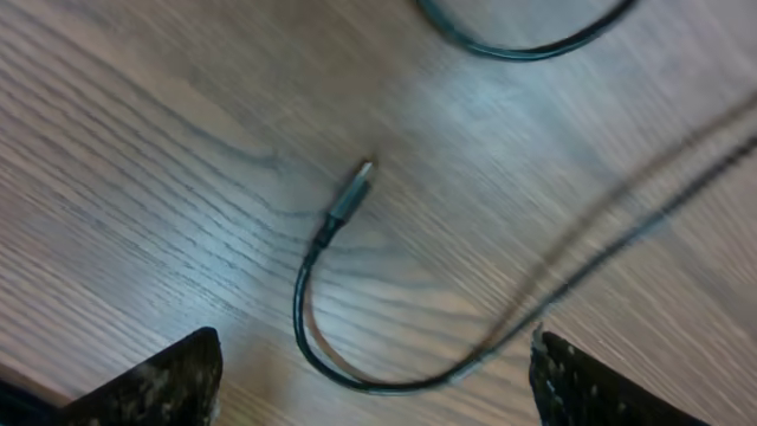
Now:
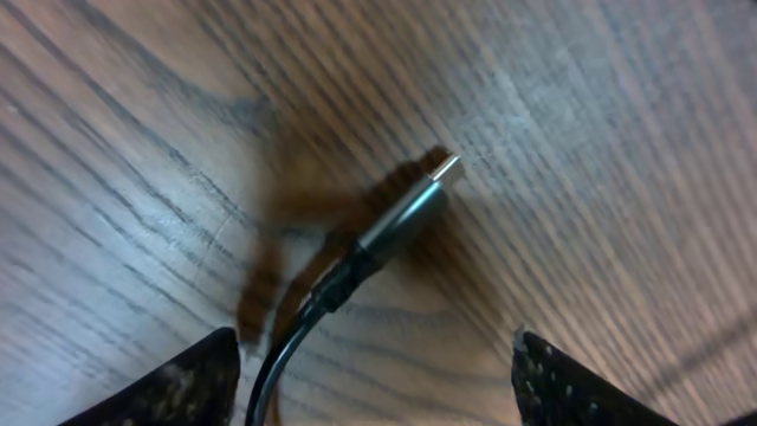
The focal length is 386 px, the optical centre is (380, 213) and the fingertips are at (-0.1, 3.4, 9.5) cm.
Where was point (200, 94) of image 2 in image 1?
[245, 154]
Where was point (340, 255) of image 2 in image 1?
[326, 222]
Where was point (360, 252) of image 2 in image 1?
[333, 217]
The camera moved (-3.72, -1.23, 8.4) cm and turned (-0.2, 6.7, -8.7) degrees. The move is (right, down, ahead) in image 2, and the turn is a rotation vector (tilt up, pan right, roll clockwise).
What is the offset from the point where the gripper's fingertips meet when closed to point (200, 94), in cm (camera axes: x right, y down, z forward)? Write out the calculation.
In image 1: (245, 154)
Lens distortion: small
Without the rotation = (245, 154) rotated by (0.2, -6.7, 8.7) degrees = (203, 125)
Disparity in y = 125 − 94 = 31 px
Pixels from centre = 125 − 213 = -88 px
Depth = (focal length × move down − pixels from centre × move ahead) ÷ disparity = (386 × (-1.23) − (-88) × 8.4) ÷ 31 = (-474.78 − (-739.2)) ÷ 31 = 264.42 ÷ 31 = 8.5 cm
Right of the camera = (x − centre x) × depth ÷ focal length = (200 − 380) × 8.5 ÷ 386 = -4.0 cm
Down from the camera = (y − centre y) × depth ÷ focal length = (94 − 213) × 8.5 ÷ 386 = -2.6 cm
From the fingertips = (right, down, depth) − fingertips = (-4.0, -2.6, 8.5) − (-0.1, 3.4, 9.5) = (-3.9, -6.0, -1.0) cm
Would closing now pinch that exact spot? no
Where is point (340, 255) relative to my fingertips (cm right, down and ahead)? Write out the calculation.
In image 1: (326, 222)
Lens distortion: small
Without the rotation = (326, 222) rotated by (0.2, -6.7, 8.7) degrees = (279, 209)
Disparity in x = 279 − 340 = -61 px
Pixels from centre = 279 − 380 = -101 px
Depth = (focal length × move right − pixels from centre × move ahead) ÷ disparity = (386 × (-3.72) − (-101) × 8.4) ÷ (-61) = (-1435.92 − (-848.4)) ÷ (-61) = -587.52 ÷ (-61) = 9.6 cm
Right of the camera = (x − centre x) × depth ÷ focal length = (340 − 380) × 9.6 ÷ 386 = -1.0 cm
Down from the camera = (y − centre y) × depth ÷ focal length = (255 − 213) × 9.6 ÷ 386 = 1.0 cm
From the fingertips = (right, down, depth) − fingertips = (-1.0, 1.0, 9.6) − (-0.1, 3.4, 9.5) = (-0.9, -2.4, 0.1) cm
Would closing now pinch that exact spot? no
